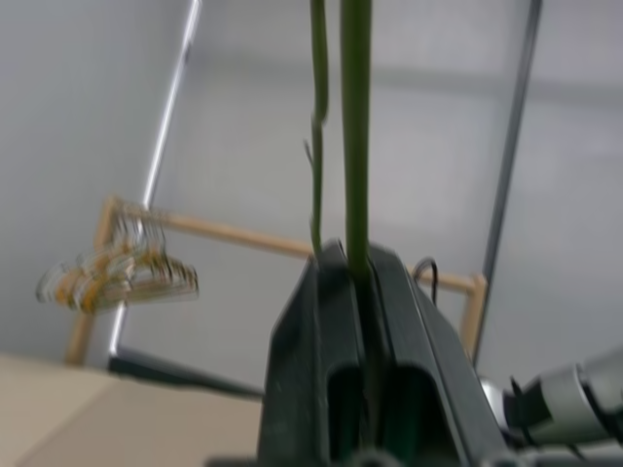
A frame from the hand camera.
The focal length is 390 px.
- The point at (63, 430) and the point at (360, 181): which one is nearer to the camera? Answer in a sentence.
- The point at (360, 181) is the nearer one.
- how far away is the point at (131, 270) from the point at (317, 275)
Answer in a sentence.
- I get 737 millimetres.
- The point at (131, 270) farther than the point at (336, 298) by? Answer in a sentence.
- Depth difference is 655 millimetres.
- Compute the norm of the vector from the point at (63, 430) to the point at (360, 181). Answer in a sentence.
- My estimate is 605 millimetres.
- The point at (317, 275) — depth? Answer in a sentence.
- That's 75 millimetres.
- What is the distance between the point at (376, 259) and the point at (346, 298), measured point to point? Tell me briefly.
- About 13 millimetres apart.
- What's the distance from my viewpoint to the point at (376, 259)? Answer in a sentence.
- That's 79 millimetres.
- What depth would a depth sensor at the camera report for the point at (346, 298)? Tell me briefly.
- Estimated at 69 millimetres.
